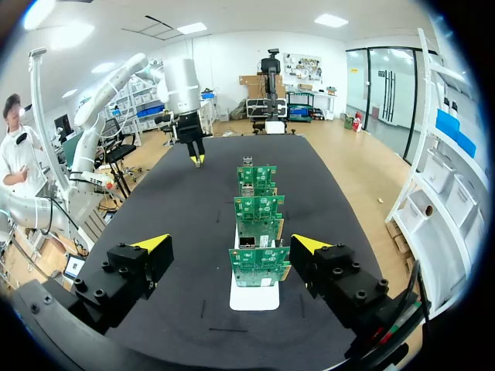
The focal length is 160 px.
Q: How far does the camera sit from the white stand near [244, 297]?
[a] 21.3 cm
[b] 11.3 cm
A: a
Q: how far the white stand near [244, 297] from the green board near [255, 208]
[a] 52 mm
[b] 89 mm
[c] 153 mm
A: c
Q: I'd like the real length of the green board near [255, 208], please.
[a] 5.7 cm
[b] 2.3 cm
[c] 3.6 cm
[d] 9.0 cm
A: a
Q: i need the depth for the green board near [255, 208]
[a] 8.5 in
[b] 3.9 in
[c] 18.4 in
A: a
